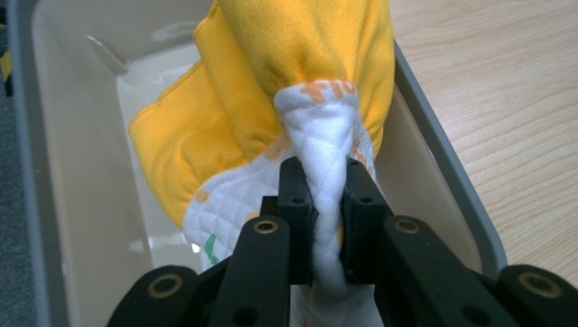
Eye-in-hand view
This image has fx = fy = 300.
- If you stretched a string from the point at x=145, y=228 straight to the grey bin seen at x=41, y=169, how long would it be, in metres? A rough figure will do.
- 0.09 m.
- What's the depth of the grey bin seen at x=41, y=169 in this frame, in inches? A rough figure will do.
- 6 in.
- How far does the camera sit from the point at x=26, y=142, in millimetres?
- 143 mm.
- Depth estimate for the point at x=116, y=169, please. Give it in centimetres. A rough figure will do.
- 21 cm.
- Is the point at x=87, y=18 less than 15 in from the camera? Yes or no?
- Yes.
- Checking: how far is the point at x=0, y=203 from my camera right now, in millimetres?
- 840 mm.
